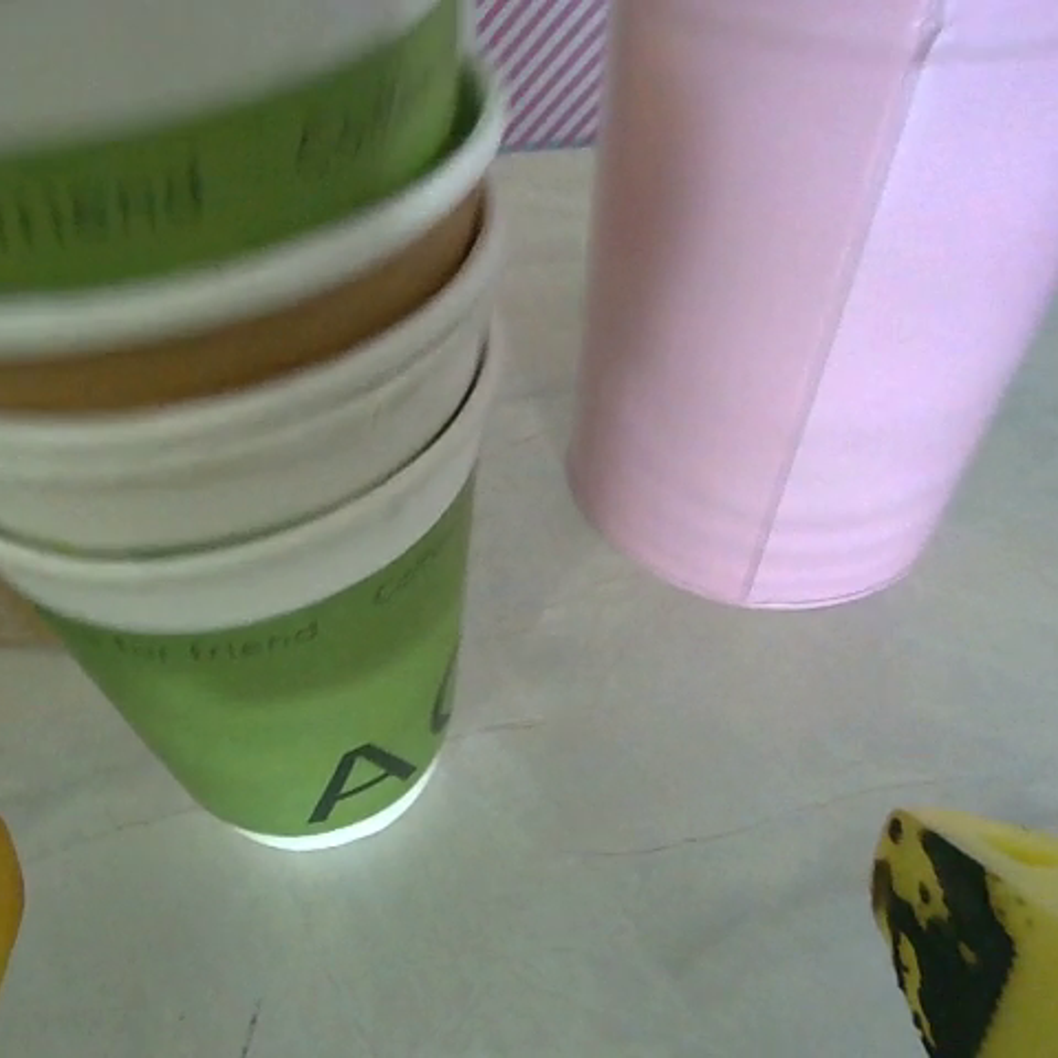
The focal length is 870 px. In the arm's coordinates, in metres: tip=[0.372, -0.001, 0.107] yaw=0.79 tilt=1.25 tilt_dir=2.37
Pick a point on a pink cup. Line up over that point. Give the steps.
Pink cup: at (849, 188)
Going straight down, the gripper lands: below the picture
Offset right in the picture ≈ 0.071 m
Offset up in the picture ≈ 0.101 m
Picture right, in the arm's axes = (cos(yaw), sin(yaw)) = (cos(0.79), sin(0.79)) = (0.704, 0.710)
Picture up, in the arm's axes = (-sin(yaw), cos(yaw)) = (-0.710, 0.704)
Move = offset right × picture right + offset up × picture up = 0.071 × (0.704, 0.710) + 0.101 × (-0.710, 0.704) = (-0.022, 0.122) m
Goal = tip + move = (0.372, -0.001) + (-0.022, 0.122) = (0.350, 0.121) m
Length of the move = √((-0.022)² + 0.122²) = 0.124 m
Lined up before the move (within 0.02 m)? 0.124 ≥ 0.02, so no
